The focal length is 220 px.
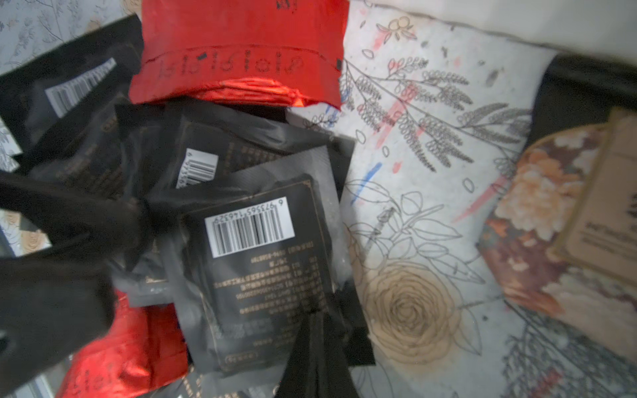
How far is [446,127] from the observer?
9.2 centimetres

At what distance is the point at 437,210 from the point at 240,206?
3.18 inches

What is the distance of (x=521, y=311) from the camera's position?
80 millimetres

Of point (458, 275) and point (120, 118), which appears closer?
point (458, 275)

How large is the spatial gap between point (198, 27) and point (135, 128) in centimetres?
5.5

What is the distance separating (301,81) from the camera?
0.310 ft

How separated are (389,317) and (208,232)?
83 mm

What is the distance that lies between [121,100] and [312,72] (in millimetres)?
97

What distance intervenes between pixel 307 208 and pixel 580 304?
0.305ft

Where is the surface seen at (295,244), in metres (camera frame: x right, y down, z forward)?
(-0.008, 0.017, 0.091)

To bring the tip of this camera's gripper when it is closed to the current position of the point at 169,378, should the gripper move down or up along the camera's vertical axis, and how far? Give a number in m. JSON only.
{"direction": "down", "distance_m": 0.029}

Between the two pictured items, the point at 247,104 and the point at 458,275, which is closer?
the point at 458,275

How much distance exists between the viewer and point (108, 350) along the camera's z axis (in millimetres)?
106

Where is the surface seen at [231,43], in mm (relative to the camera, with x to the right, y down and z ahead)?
(-37, -63, 97)

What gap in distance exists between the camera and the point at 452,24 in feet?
0.305

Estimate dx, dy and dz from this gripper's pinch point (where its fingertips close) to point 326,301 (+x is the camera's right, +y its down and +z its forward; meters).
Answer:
(0.004, -0.011, -0.003)

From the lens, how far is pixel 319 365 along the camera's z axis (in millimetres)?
66

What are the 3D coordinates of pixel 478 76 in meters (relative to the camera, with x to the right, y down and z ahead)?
(0.066, -0.046, 0.090)

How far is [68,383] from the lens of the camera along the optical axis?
106 mm

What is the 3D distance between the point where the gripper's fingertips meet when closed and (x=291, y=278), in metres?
0.023

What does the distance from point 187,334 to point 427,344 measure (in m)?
0.100

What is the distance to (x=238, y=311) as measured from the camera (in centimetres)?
9.4

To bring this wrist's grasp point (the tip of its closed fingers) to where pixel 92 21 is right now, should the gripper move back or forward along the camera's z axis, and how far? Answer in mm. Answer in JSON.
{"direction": "forward", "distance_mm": 85}

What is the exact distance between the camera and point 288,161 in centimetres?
8.8
